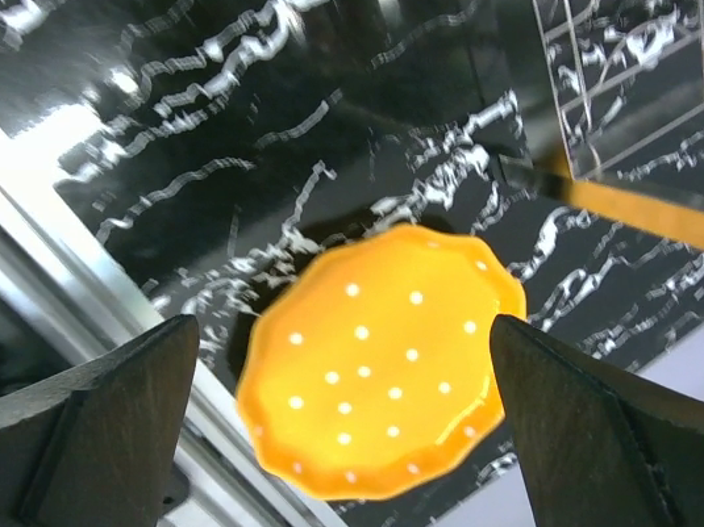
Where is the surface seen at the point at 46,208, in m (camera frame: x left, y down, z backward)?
(0.149, -0.027, -0.248)

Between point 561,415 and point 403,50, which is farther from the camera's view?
point 403,50

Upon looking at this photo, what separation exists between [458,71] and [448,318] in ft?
0.502

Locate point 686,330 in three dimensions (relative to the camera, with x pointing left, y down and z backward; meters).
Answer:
(-0.291, 0.058, -0.447)

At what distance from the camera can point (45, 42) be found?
22.4cm

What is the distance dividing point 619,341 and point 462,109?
24.9cm

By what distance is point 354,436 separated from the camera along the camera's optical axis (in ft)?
1.141

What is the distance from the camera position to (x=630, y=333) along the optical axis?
42.3 cm

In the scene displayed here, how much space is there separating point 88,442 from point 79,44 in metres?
0.207

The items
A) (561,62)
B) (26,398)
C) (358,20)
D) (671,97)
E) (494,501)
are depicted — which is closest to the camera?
(26,398)

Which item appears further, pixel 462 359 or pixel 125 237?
pixel 462 359

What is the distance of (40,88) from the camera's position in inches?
9.02

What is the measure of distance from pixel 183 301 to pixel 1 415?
0.216 metres

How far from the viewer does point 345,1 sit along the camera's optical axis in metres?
0.258

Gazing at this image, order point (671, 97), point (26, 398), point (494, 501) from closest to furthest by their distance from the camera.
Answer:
point (26, 398) < point (671, 97) < point (494, 501)

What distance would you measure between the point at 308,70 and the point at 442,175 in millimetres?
102

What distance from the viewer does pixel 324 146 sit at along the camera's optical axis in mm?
282

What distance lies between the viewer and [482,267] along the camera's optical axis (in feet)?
1.058

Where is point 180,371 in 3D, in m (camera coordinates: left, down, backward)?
(0.045, 0.028, -0.134)

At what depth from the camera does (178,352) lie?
132mm

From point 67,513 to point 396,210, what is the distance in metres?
0.252

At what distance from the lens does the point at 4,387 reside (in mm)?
257

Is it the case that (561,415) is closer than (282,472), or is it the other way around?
(561,415)
